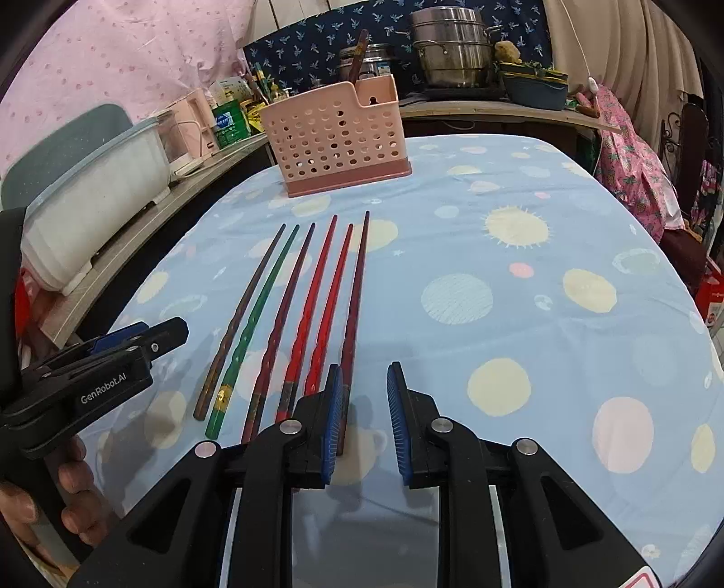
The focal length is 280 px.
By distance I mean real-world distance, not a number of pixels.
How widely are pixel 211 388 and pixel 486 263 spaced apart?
8.85 inches

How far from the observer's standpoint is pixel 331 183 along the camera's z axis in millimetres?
366

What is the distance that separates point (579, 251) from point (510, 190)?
0.398 feet

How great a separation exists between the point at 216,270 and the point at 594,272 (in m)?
0.373

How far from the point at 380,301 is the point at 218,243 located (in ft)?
0.873

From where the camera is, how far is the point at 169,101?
62.1 cm

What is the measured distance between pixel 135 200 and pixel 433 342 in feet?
1.915

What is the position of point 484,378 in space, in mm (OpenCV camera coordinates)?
(65, 40, 139)

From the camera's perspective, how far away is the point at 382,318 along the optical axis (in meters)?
0.187

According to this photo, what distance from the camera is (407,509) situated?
102 mm

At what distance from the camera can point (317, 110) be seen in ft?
0.951

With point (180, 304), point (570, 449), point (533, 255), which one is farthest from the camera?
point (180, 304)

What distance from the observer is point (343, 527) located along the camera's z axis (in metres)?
0.101

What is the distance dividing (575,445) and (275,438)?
5.39 inches

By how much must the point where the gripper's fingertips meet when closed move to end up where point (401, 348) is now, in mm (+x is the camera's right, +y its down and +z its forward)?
(21, -10, 38)

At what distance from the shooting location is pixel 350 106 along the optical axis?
0.934 feet

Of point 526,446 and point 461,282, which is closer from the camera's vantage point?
point 526,446

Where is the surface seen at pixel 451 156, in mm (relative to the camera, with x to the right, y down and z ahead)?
(134, -226, 374)

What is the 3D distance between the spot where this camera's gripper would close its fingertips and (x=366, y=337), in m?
0.051

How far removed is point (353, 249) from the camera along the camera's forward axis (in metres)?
0.250

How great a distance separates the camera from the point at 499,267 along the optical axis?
0.193 m

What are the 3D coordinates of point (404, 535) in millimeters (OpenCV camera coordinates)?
(18, 104, 93)

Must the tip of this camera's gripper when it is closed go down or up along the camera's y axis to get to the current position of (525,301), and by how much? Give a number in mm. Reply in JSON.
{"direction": "up", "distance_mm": 38}

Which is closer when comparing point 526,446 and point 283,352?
point 526,446

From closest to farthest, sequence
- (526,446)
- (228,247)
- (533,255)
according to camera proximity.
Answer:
(526,446), (533,255), (228,247)

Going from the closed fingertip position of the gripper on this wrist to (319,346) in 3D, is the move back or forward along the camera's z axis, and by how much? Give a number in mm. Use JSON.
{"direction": "forward", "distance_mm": 49}

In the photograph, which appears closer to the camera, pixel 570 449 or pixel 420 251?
pixel 570 449
